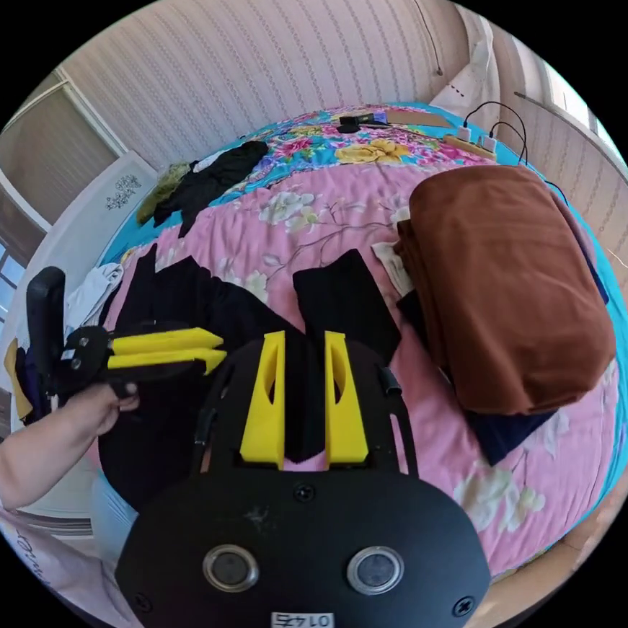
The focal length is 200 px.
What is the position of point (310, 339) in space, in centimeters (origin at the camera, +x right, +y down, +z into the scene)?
(-0.5, 3.6, 28.7)

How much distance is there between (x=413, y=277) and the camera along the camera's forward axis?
269 millimetres

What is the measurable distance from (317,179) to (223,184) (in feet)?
1.534

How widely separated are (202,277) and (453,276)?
440 millimetres

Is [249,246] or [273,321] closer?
[273,321]

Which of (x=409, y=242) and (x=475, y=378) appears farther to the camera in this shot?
(x=409, y=242)

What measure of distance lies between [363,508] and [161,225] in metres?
1.144

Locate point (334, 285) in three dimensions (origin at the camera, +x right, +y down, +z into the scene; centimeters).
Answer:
(3.2, -4.4, 31.5)

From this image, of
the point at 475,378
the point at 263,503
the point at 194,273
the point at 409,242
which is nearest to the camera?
the point at 263,503

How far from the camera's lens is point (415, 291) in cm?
27.3

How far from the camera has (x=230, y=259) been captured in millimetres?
436

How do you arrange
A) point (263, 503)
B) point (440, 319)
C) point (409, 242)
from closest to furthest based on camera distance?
point (263, 503) < point (440, 319) < point (409, 242)

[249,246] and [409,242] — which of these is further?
[249,246]

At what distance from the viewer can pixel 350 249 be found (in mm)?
338

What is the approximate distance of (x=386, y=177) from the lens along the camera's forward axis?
44.9 centimetres

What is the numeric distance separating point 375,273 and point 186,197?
3.096 ft

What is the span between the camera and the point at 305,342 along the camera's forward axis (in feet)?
0.929

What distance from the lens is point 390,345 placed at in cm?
25.5

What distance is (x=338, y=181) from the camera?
0.476m

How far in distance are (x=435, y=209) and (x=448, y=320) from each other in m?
0.165

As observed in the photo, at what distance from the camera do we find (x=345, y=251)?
1.126 ft

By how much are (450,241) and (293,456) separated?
1.062 ft

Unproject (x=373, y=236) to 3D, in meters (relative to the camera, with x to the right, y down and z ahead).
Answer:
(0.108, -0.141, 0.344)
